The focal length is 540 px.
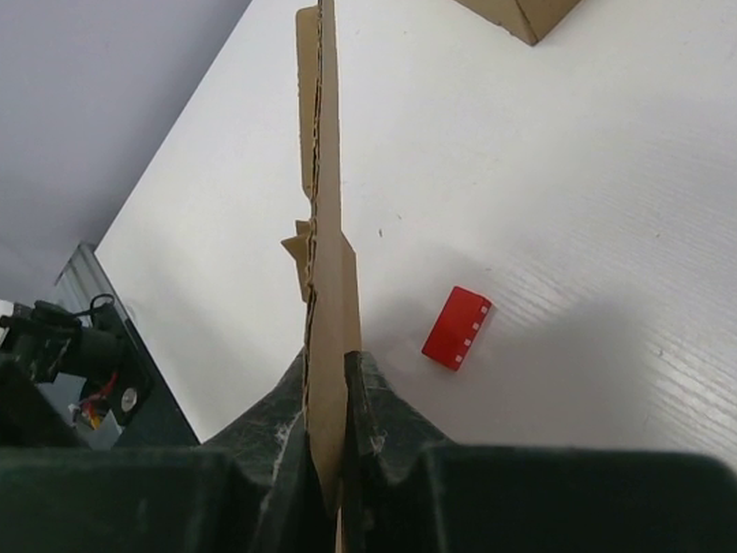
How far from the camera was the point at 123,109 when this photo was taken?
0.825 m

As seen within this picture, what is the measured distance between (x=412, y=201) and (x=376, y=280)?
0.257ft

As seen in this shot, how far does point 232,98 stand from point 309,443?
73.8 cm

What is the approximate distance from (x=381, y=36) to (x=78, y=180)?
54.3cm

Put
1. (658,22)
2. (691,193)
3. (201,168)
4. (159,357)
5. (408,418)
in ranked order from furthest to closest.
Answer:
(201,168) → (159,357) → (658,22) → (691,193) → (408,418)

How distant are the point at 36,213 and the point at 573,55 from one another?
0.789m

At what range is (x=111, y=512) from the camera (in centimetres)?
3.0

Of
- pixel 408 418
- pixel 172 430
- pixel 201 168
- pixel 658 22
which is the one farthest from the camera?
pixel 201 168

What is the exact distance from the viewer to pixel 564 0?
44.6 centimetres

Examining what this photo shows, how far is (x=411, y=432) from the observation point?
0.275ft

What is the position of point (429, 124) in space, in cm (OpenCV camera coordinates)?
(5.6, -14.1, 50.4)

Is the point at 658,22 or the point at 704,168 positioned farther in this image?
the point at 658,22

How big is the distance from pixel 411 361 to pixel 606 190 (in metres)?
0.189

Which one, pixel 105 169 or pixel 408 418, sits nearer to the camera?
pixel 408 418

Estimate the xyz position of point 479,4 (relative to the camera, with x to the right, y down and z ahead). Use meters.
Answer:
(0.101, -0.246, 0.493)

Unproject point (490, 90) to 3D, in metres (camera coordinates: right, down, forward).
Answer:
(0.107, -0.162, 0.476)

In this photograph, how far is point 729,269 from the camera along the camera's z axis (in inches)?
12.66

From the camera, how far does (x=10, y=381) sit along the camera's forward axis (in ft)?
0.871

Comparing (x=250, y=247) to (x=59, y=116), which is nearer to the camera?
(x=250, y=247)

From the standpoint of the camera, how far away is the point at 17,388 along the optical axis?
0.268 m

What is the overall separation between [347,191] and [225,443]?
18.58 inches

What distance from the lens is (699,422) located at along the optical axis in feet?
0.994

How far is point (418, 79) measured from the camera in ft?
1.754
